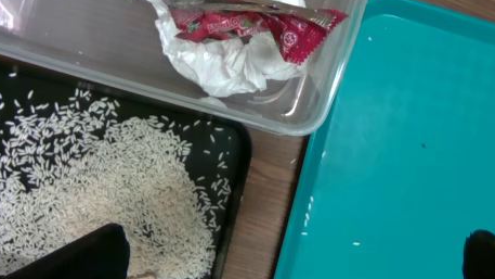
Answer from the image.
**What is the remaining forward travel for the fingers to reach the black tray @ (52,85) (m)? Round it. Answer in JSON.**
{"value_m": 0.21}

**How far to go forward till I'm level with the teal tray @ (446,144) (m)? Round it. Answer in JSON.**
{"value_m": 0.22}

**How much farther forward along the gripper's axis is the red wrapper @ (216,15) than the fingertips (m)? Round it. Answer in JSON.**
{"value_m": 0.19}

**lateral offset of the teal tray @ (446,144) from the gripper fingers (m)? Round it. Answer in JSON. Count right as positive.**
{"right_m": 0.14}

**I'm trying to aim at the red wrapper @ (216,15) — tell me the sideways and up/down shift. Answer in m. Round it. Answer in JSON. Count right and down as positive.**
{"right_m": -0.06, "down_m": -0.03}

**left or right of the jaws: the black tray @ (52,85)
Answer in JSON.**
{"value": "left"}

